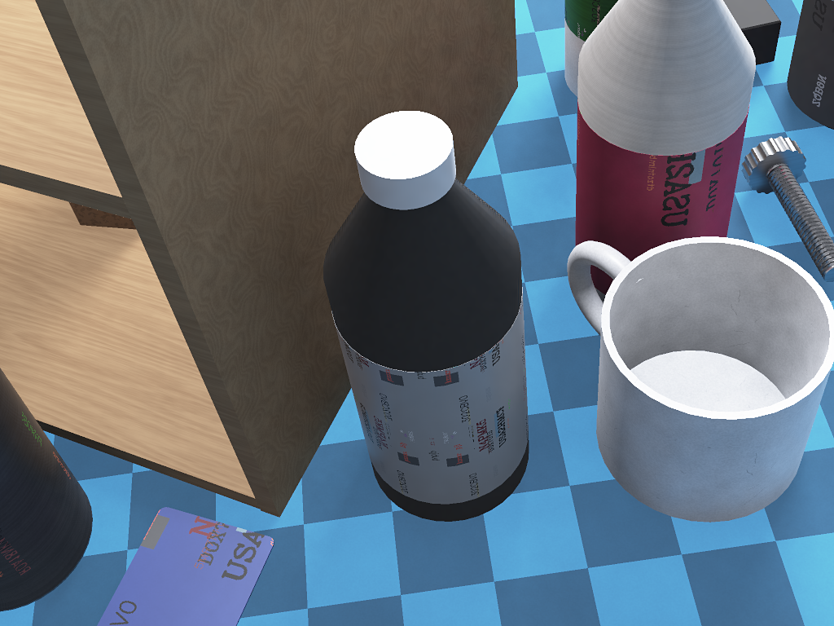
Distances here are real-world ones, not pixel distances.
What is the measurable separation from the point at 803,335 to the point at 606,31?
14.1cm

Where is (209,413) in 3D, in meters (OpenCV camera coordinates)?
(-0.091, 0.044, 0.486)

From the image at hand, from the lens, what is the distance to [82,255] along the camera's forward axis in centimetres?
55.4

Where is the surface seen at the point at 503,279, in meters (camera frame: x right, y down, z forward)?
(0.028, -0.011, 0.362)

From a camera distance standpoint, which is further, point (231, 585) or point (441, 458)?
point (231, 585)

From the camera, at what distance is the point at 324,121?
1.325 ft

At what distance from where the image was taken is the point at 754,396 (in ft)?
1.540

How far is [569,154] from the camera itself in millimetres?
577

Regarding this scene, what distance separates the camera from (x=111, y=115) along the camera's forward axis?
0.947 ft

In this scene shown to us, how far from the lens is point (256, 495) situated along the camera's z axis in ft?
1.485

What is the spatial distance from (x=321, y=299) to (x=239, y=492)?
90mm

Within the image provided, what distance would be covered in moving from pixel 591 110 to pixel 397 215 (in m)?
0.121

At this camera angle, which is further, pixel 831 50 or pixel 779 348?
pixel 831 50

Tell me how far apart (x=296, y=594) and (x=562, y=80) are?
1.063 ft

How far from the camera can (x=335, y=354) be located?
47.1 cm

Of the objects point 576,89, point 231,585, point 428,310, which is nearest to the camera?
point 428,310

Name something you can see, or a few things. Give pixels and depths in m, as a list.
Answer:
- mug (709, 358): 0.484 m
- bottle (431, 324): 0.354 m

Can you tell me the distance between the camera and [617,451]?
0.439m
